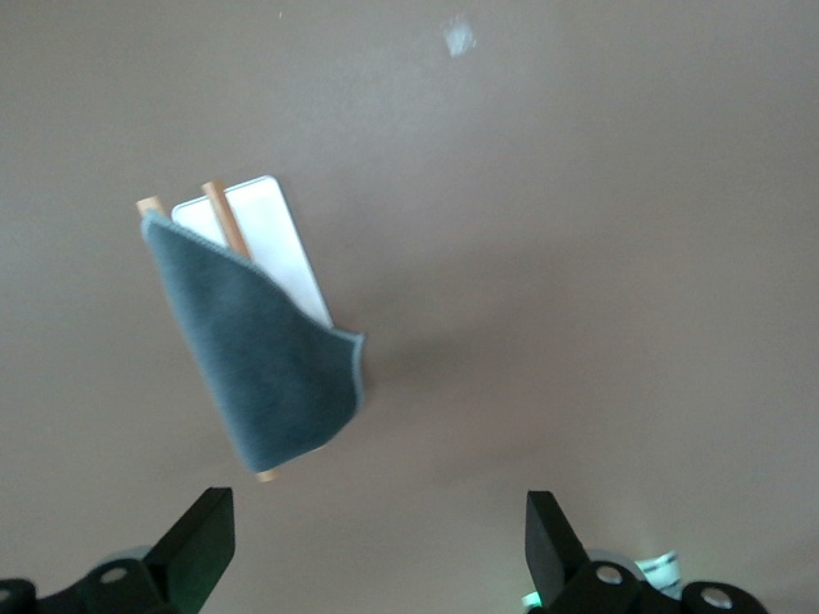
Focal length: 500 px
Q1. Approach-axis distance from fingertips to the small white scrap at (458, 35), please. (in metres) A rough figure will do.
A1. 0.32

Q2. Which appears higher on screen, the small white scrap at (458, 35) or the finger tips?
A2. the small white scrap at (458, 35)

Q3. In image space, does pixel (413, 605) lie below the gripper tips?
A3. yes

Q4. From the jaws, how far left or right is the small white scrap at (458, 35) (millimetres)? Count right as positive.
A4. +52

